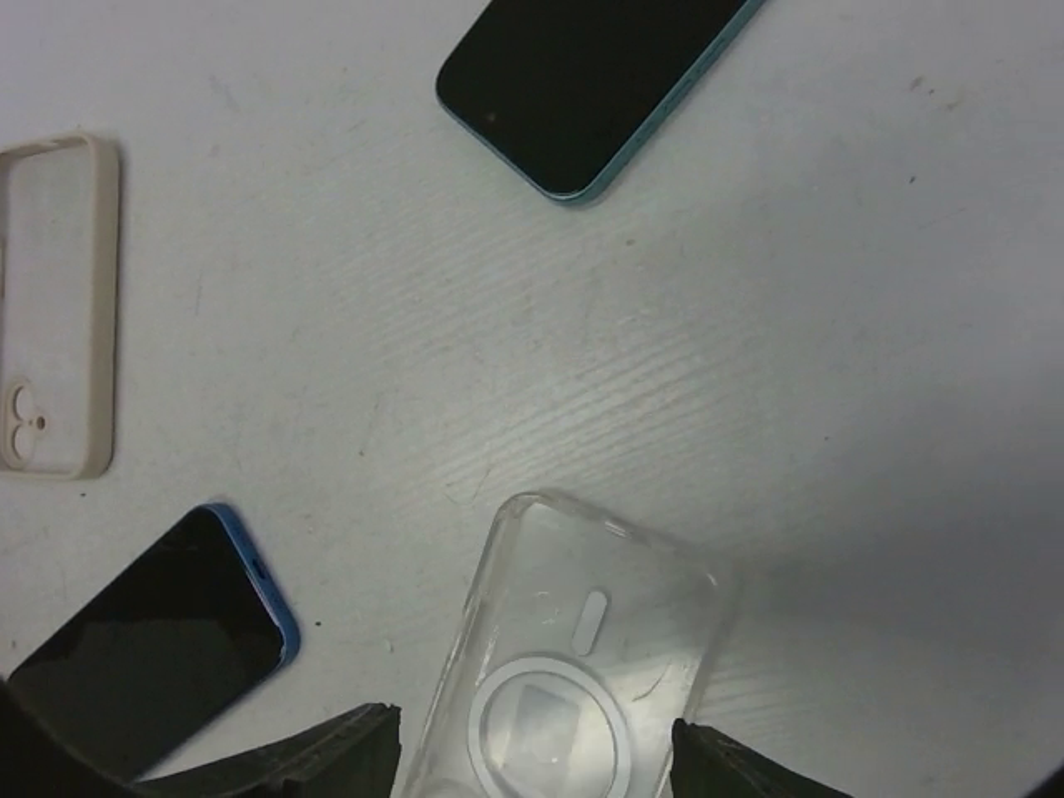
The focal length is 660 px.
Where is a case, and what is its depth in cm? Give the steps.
Position in the image: (592, 619)
Endpoints: (458, 637), (689, 716)
Span in the image = sqrt((689 - 458)^2 + (716 - 637)^2) = 244 px
Real span: about 8.5 cm
Distance from the camera = focal length * real span / span in the image = 660 * 8.5 / 244 = 23.0 cm
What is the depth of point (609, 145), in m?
0.17
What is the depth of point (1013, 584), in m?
0.17
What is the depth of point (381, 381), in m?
0.22
